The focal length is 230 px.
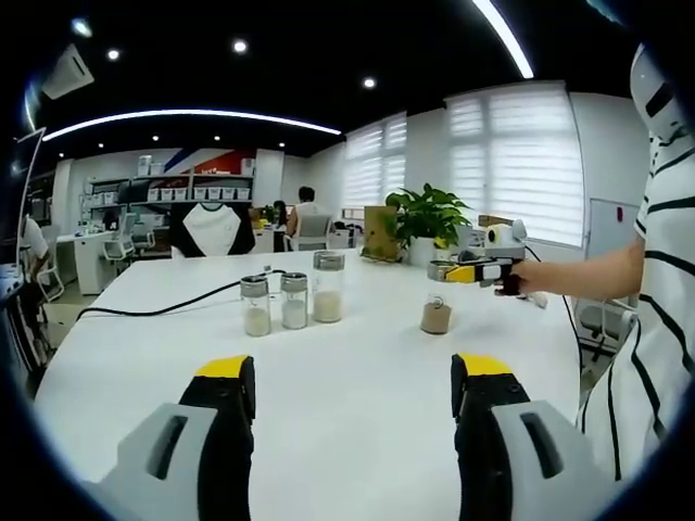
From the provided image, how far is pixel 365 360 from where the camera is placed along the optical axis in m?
0.29

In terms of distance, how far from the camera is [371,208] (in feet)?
3.54

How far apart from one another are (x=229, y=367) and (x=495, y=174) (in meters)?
2.68

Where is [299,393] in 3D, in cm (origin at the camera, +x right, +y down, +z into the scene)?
(-6.1, 14.9, 21.3)

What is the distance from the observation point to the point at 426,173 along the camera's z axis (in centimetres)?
275.7

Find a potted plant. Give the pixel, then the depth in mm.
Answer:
(430, 223), 881 mm

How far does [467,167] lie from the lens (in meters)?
2.29

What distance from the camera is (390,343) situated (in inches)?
13.38

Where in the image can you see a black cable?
(164, 310)

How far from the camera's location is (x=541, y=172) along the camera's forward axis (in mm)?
1595

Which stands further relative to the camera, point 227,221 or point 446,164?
point 446,164

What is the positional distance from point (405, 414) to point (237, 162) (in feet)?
18.18

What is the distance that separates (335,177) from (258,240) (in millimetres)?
2524

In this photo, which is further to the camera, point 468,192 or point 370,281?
point 468,192

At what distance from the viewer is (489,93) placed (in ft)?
6.03

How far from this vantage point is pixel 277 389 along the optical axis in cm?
21.4

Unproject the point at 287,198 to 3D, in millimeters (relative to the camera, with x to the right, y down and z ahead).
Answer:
(-1669, -1463, 5306)

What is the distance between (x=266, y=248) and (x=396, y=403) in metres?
2.79

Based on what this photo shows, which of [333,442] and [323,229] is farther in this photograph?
[323,229]
